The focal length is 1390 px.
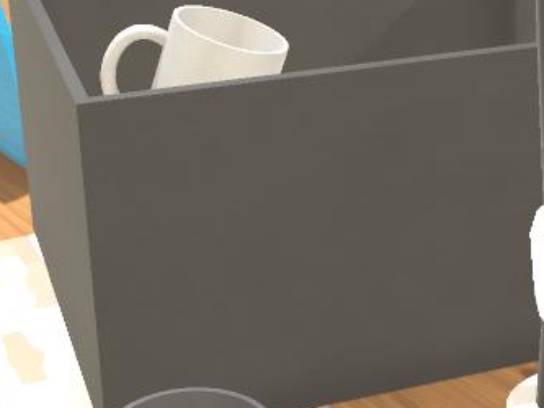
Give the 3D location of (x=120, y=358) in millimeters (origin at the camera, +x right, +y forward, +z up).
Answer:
(-86, 805, -88)

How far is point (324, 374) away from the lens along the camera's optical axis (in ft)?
2.80

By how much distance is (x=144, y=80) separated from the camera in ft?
3.46

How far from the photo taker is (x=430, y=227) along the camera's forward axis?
2.720 ft

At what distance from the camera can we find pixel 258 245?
2.623 ft

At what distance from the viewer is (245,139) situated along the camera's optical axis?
0.77m

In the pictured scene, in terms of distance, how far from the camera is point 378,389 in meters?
0.87

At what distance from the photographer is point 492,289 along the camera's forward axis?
86.3 centimetres

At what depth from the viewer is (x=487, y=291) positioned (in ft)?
2.83

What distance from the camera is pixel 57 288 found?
96.9 cm
